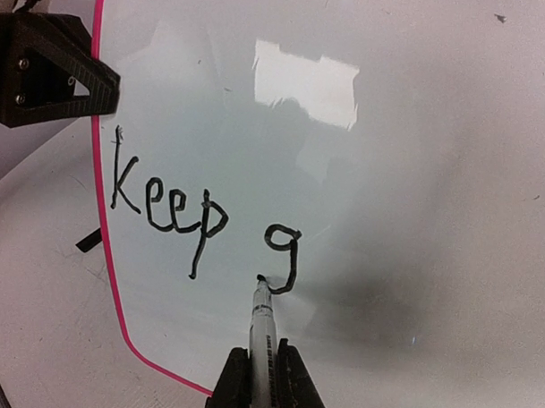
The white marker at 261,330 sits 0.103 metres from the camera.
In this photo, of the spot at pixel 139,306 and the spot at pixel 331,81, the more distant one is the spot at pixel 139,306.
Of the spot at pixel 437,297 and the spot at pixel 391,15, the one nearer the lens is the spot at pixel 391,15.
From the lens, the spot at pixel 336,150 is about 0.113 metres away.
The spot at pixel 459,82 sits 0.089 metres from the camera.
